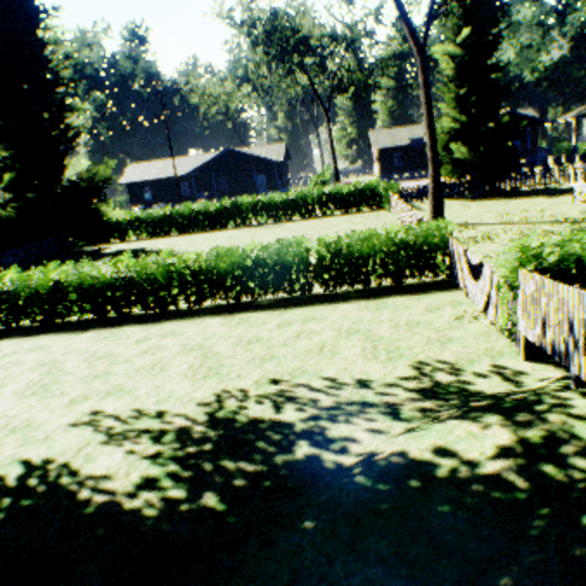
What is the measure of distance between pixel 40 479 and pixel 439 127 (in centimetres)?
3847

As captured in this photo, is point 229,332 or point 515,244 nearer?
point 515,244

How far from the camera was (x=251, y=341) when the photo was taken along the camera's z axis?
14.1 metres

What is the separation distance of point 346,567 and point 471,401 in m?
4.43

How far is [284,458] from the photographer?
8114 millimetres

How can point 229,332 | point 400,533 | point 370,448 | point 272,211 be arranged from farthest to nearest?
point 272,211, point 229,332, point 370,448, point 400,533

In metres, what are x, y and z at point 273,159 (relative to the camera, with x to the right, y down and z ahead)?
(-2.18, -15.28, 65.70)

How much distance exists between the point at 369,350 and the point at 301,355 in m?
1.53

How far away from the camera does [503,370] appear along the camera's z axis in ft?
33.1

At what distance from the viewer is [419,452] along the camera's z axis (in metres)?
7.07

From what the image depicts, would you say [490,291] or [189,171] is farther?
[189,171]

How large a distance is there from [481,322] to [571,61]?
273ft

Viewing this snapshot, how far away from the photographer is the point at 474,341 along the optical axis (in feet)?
39.0

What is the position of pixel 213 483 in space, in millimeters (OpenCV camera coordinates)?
(-1134, 2722, 7726)

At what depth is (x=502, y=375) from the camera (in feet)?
32.4

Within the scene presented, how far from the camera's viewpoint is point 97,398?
11.6 m

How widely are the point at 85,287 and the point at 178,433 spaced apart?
10.4 m

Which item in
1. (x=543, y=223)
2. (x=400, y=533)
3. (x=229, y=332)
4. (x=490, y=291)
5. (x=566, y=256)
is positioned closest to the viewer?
(x=400, y=533)

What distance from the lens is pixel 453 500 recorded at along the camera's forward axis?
19.1 ft

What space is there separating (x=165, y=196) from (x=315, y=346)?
64170 mm

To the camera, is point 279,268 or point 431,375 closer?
point 431,375

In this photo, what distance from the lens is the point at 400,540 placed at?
5.34 m

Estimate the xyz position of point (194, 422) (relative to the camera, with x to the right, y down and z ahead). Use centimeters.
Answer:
(-176, 234, 979)
